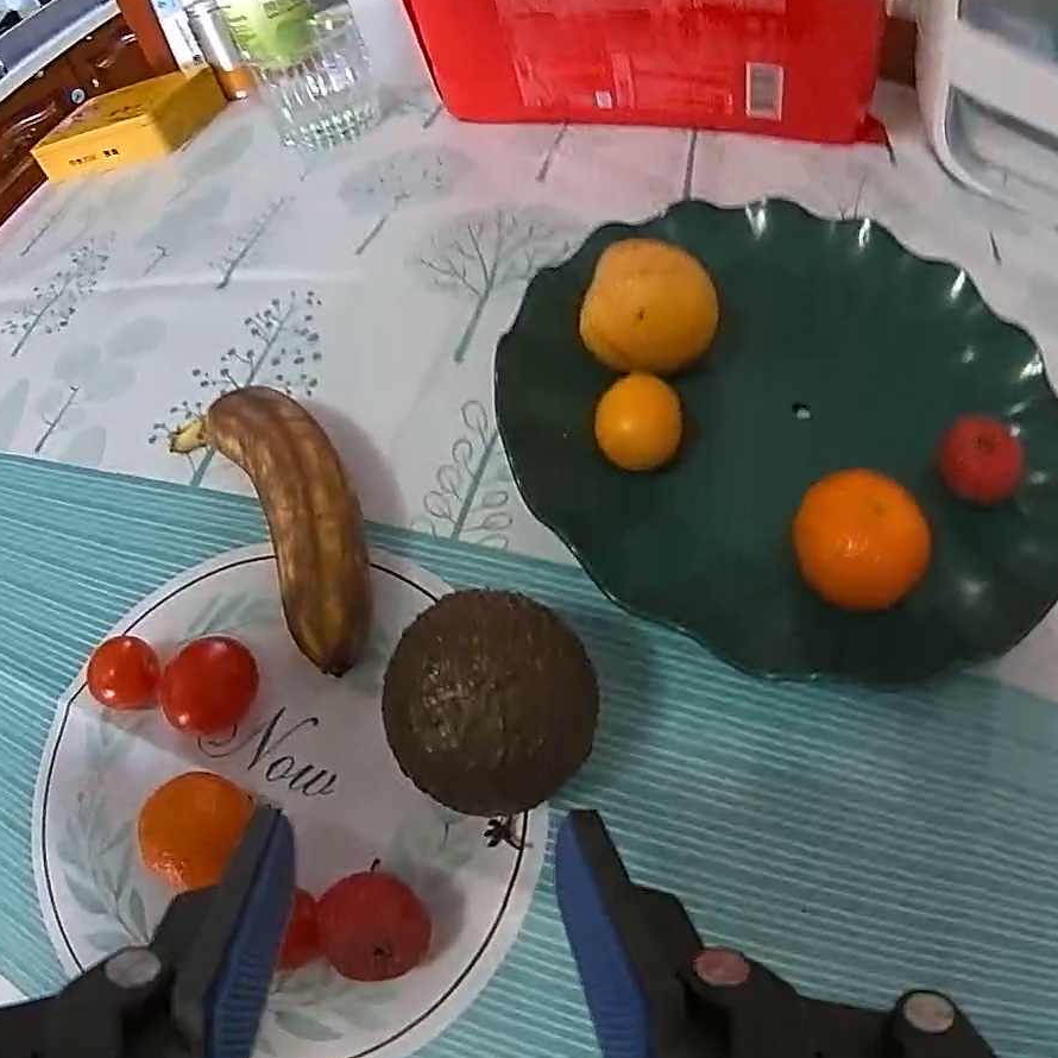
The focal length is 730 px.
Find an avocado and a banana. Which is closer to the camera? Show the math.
Avocado: at (490, 686), depth ≈ 18.6 cm
Banana: at (258, 429), depth ≈ 27.3 cm
Compare the depths: 18.6 < 27.3
Closer to the camera: avocado
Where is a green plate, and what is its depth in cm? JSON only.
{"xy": [852, 348], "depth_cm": 25.2}
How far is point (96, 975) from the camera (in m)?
0.073
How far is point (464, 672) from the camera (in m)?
0.189
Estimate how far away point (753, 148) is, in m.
0.336
